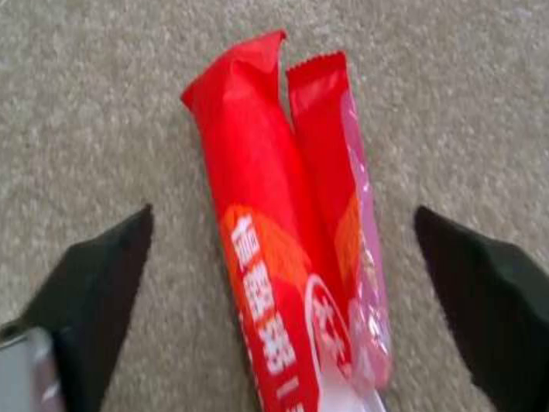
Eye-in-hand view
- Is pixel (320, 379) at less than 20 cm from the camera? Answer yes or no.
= yes
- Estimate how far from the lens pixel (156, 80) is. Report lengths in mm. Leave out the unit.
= 235
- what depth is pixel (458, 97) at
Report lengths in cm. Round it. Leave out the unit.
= 24
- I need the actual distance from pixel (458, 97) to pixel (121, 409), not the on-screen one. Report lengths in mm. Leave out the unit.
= 233
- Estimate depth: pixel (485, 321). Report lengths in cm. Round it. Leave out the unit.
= 10
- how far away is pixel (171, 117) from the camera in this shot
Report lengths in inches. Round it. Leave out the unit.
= 9
